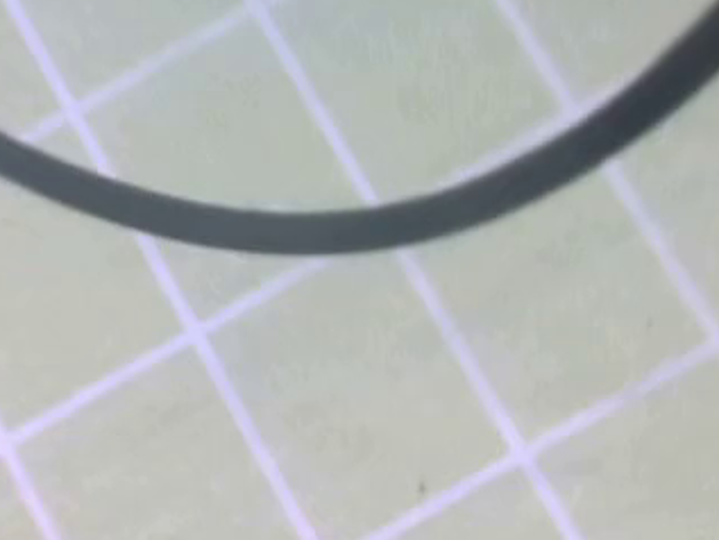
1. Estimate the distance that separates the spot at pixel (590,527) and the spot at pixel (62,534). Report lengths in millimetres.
92
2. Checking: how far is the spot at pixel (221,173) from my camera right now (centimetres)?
24.8
